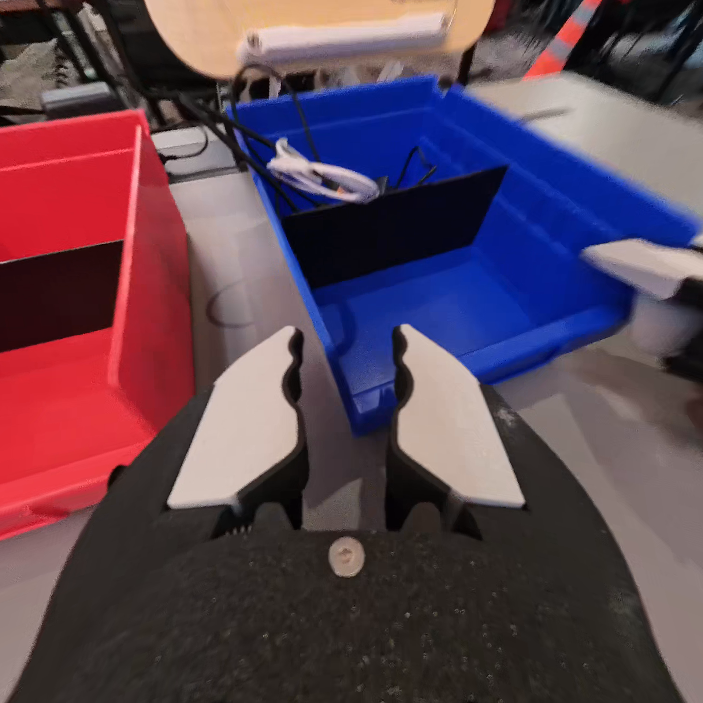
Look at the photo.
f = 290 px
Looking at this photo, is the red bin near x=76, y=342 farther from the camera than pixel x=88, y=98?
no
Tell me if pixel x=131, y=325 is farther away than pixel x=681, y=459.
no
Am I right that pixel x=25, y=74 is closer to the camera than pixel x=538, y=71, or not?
no
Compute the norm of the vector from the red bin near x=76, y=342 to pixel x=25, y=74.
182.6 in
